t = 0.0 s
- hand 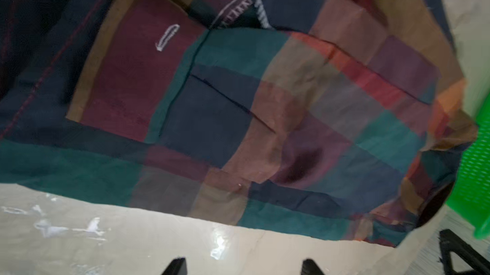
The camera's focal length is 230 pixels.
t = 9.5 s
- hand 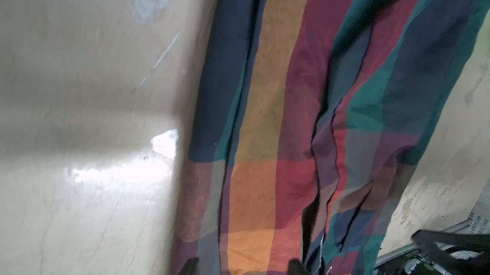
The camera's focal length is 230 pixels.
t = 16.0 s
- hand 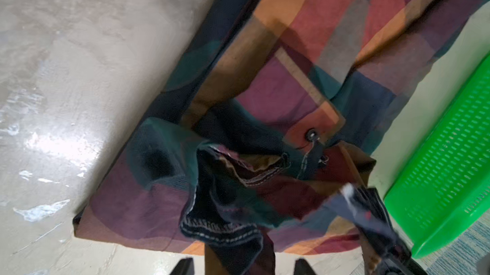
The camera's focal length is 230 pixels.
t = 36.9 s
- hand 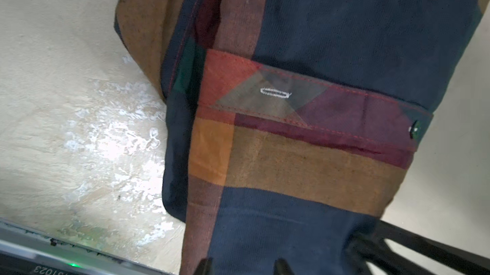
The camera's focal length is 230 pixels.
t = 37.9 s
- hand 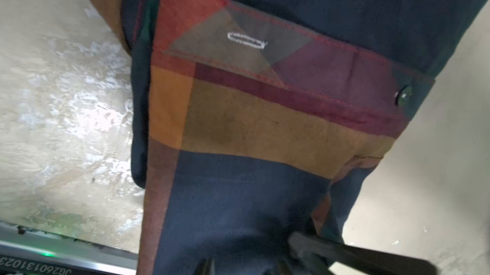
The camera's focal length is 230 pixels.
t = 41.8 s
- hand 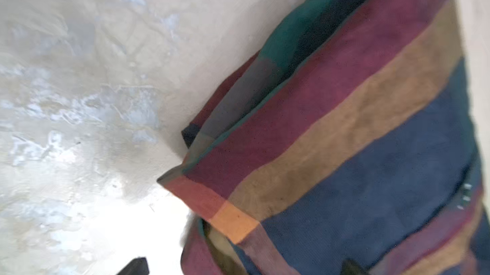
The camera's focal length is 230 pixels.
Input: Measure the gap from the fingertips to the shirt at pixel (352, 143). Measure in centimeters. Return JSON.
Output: {"answer_cm": 9.2}
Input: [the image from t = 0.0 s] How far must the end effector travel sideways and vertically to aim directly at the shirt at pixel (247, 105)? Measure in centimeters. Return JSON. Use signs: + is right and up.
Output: {"right_cm": 0.5, "up_cm": 3.5}
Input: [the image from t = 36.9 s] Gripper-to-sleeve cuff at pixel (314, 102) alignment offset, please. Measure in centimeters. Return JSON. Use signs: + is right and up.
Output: {"right_cm": 4.5, "up_cm": 4.7}
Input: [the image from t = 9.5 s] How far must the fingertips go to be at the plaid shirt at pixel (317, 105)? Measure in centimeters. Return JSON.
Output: {"answer_cm": 12.0}
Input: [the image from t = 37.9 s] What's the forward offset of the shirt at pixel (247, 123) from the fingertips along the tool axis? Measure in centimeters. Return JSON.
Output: {"answer_cm": 5.9}
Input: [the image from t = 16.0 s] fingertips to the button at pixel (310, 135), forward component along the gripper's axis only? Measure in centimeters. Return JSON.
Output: {"answer_cm": 11.3}
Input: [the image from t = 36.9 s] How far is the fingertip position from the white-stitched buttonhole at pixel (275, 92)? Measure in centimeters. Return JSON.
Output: {"answer_cm": 9.1}
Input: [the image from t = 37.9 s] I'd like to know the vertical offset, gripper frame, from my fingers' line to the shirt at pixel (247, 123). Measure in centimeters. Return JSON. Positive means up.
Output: {"up_cm": 3.9}
